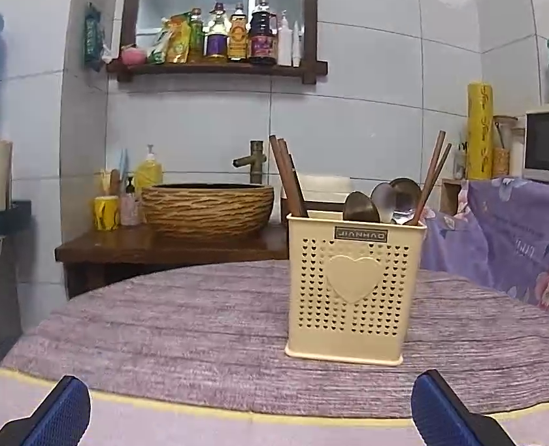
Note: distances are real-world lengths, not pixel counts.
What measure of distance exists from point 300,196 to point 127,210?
94.3 centimetres

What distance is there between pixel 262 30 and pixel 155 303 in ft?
3.431

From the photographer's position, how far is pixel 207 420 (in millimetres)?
300

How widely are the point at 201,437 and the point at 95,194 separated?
114.2 centimetres

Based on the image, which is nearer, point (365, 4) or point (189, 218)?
point (189, 218)

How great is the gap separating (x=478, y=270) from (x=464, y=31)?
105.0 centimetres

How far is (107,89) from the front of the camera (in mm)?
1319

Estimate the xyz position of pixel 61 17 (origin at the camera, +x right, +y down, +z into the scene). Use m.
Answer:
(-0.581, -0.597, 0.904)

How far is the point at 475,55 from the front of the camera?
4.769 ft

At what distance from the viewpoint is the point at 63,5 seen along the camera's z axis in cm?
89.9

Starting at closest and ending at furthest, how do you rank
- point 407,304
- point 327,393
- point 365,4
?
point 327,393, point 407,304, point 365,4

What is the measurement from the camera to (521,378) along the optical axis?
0.359m

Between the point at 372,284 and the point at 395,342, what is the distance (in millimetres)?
73

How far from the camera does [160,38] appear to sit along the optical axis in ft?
4.094

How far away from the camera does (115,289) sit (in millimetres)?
619

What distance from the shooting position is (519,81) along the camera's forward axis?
1.224 m

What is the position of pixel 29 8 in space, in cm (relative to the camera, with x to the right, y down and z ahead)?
(-68.8, -64.6, 88.3)

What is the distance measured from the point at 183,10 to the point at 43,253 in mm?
1000

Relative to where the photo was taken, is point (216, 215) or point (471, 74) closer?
point (216, 215)

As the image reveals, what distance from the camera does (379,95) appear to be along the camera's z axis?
1440mm

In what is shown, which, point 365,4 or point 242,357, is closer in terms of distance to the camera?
point 242,357

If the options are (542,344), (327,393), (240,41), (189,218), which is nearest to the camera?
(327,393)

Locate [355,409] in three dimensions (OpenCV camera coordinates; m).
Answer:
(0.075, 0.164, 0.325)
